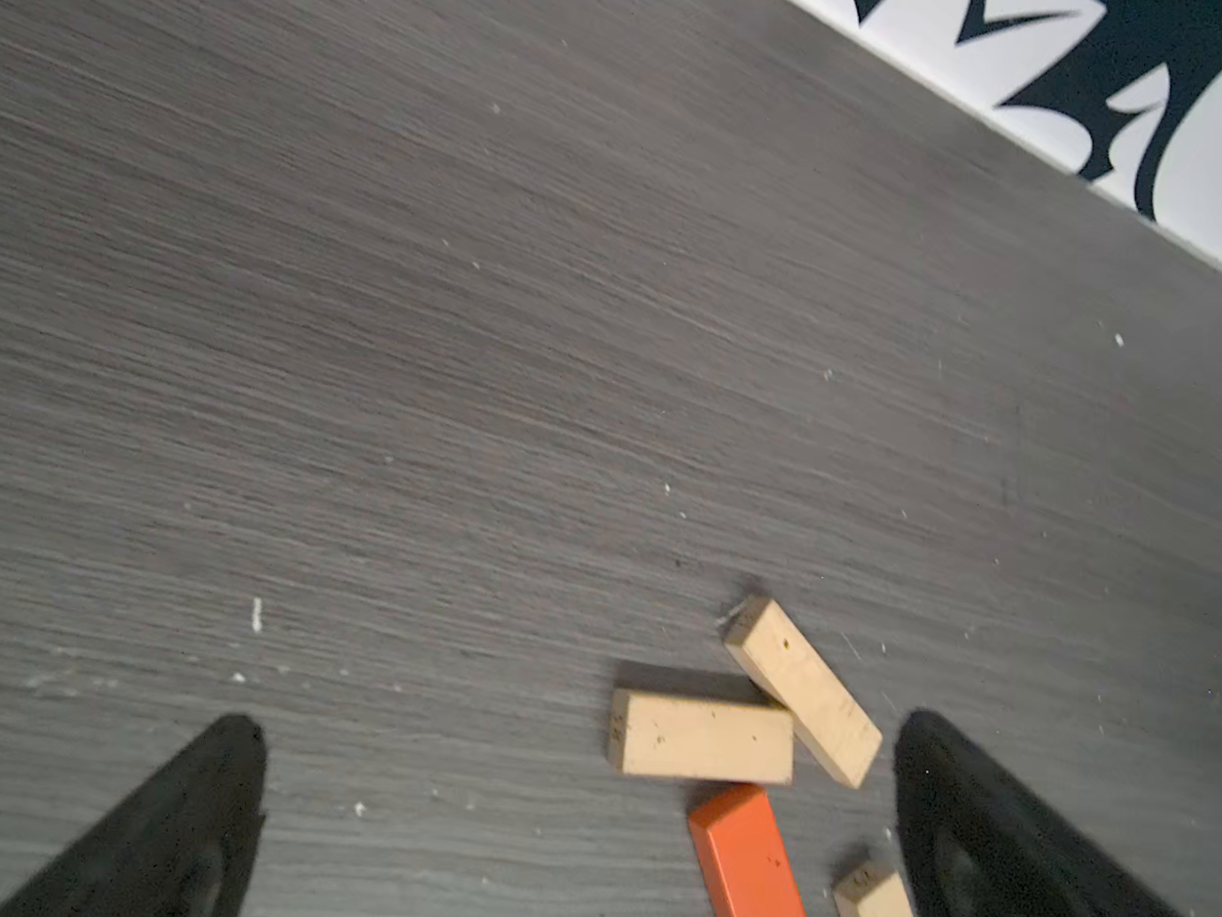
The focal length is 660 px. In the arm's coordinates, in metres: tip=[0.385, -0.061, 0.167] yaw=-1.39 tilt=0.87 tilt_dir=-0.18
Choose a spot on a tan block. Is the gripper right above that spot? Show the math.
Tan block: pixel (870, 896)
Where the gripper would land: (391, 682)
Error right in the image ≈ 0.195 m
Error up in the image ≈ -0.082 m
Image right, in the arm's axes = (cos(yaw), sin(yaw)) = (cos(-1.39), sin(-1.39)) = (0.180, -0.984)
Image up, in the arm's axes = (-sin(yaw), cos(yaw)) = (0.984, 0.180)
Move = error right · image right + error up · image up = 0.195 · (0.180, -0.984) + (-0.082) · (0.984, 0.180) = (-0.046, -0.207) m
Goal = tip + move = (0.385, -0.061) + (-0.046, -0.207) = (0.339, -0.268) m
Length of the move = √((-0.046)² + (-0.207)²) = 0.212 m
Lined up (within 0.02 m)? 0.212 ≥ 0.02, so no
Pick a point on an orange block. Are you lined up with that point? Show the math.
Orange block: pixel (733, 823)
Where the gripper would land: (391, 682)
Error right in the image ≈ 0.130 m
Error up in the image ≈ -0.051 m
Image right, in the arm's axes = (cos(yaw), sin(yaw)) = (cos(-1.39), sin(-1.39)) = (0.180, -0.984)
Image up, in the arm's axes = (-sin(yaw), cos(yaw)) = (0.984, 0.180)
Move = error right · image right + error up · image up = 0.130 · (0.180, -0.984) + (-0.051) · (0.984, 0.180) = (-0.027, -0.137) m
Goal = tip + move = (0.385, -0.061) + (-0.027, -0.137) = (0.358, -0.198) m
Length of the move = √((-0.027)² + (-0.137)²) = 0.140 m
Lined up (within 0.02 m)? 0.140 ≥ 0.02, so no
